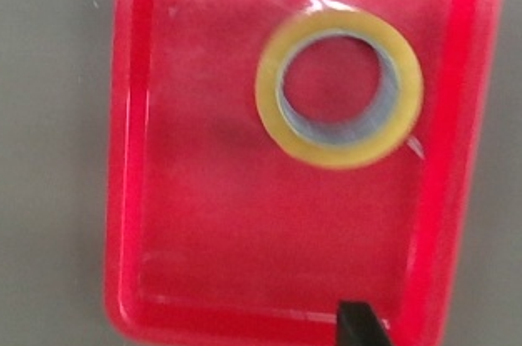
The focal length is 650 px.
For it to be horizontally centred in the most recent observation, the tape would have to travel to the left.
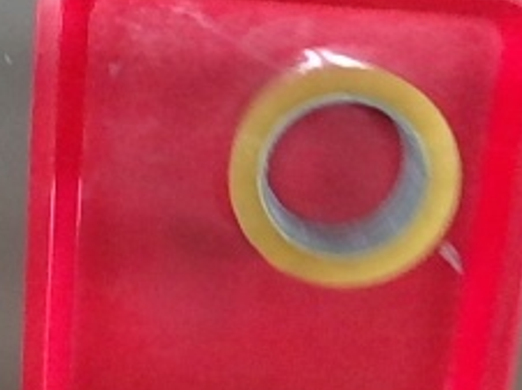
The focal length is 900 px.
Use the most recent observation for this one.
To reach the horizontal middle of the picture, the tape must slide left.
